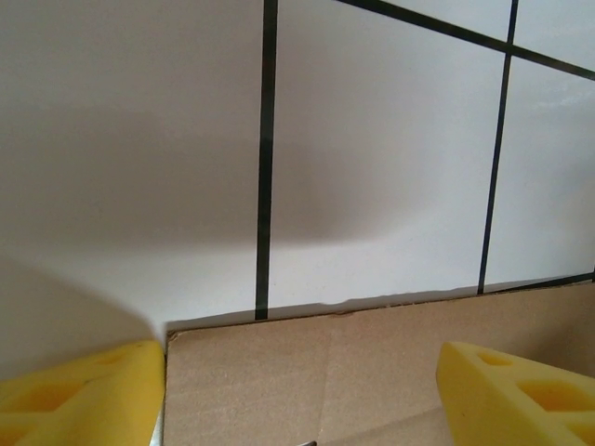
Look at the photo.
Question: Tell me the distance between the camera and the point at x=237, y=190. Report lengths in mm. Roughly is fine.
Answer: From the viewpoint of this photo, the point at x=237, y=190 is 97 millimeters away.

Question: Tell me the distance between the camera and the cardboard at x=372, y=372. Report lengths in mm. Roughly is fine.
Answer: From the viewpoint of this photo, the cardboard at x=372, y=372 is 131 millimeters away.

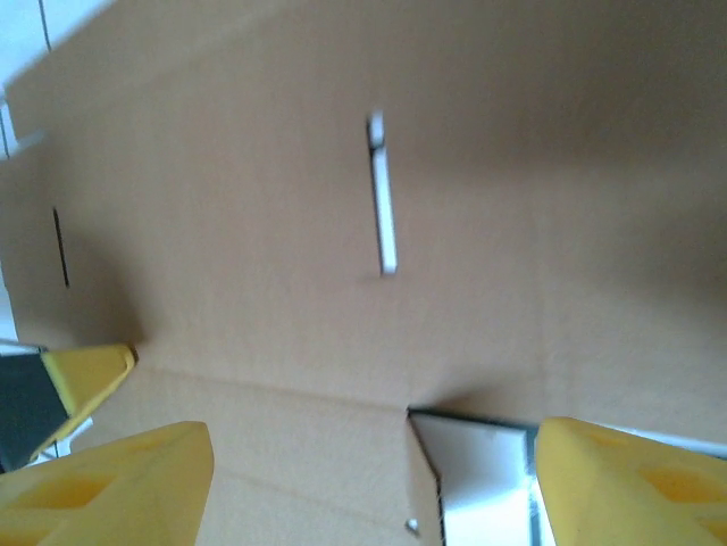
Question: Tell me the distance between the camera and the paper box at x=261, y=297. Report lengths in mm. Roughly is fine.
Answer: From the viewpoint of this photo, the paper box at x=261, y=297 is 211 millimeters away.

Question: Tell me the distance between the camera and the point at x=482, y=52. Report lengths in mm. Roughly is fine.
Answer: From the viewpoint of this photo, the point at x=482, y=52 is 140 millimeters away.

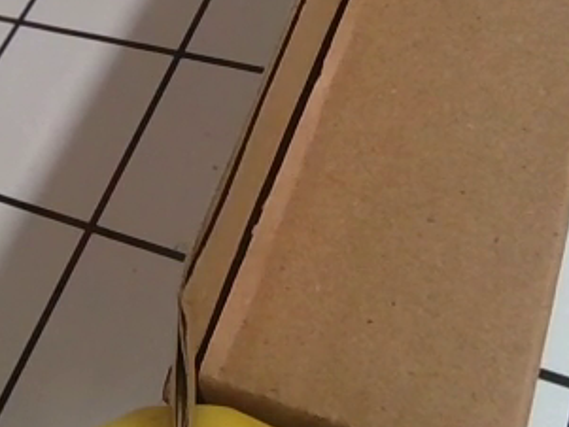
Question: Tell me the distance between the camera and the paper box at x=456, y=95. Report lengths in mm. Roughly is fine.
Answer: From the viewpoint of this photo, the paper box at x=456, y=95 is 140 millimeters away.

Question: Tell me the distance between the camera and the point at x=40, y=233. Report lengths in mm. Roughly is fine.
Answer: From the viewpoint of this photo, the point at x=40, y=233 is 329 millimeters away.

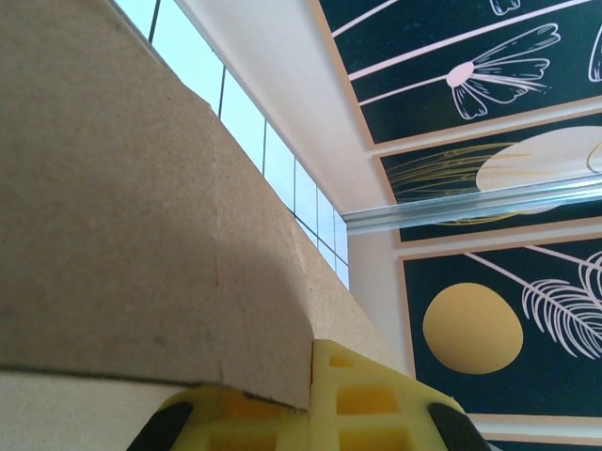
Question: Tell me the distance between the camera and the point at x=355, y=364. Report lengths in mm. Roughly is fine.
Answer: From the viewpoint of this photo, the point at x=355, y=364 is 79 millimeters away.

Question: Tell me the distance between the camera and the point at x=430, y=433. Report lengths in mm. Roughly is fine.
Answer: From the viewpoint of this photo, the point at x=430, y=433 is 56 millimeters away.

